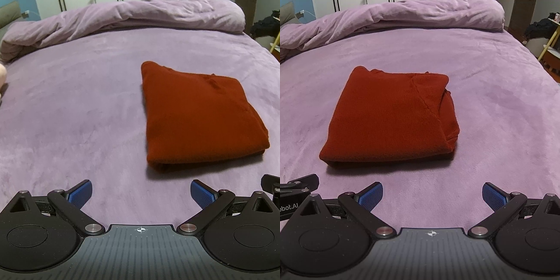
1. In this image, is the point at (518, 44) over 1.4m away from the camera?
no
2. Give the 3D distance separating the point at (518, 44) and the point at (555, 148). [meters] Just the number.
0.63
3. Determine the distance from the point at (379, 134) to the point at (539, 40). [meters] Just the number.
2.42
4. If I'm looking through this camera, how far away is the point at (539, 40) (meters)? Just the number.
1.39
5. Length of the straight line joining the point at (317, 97) and the point at (343, 105) (meters)? Just the number.
0.21
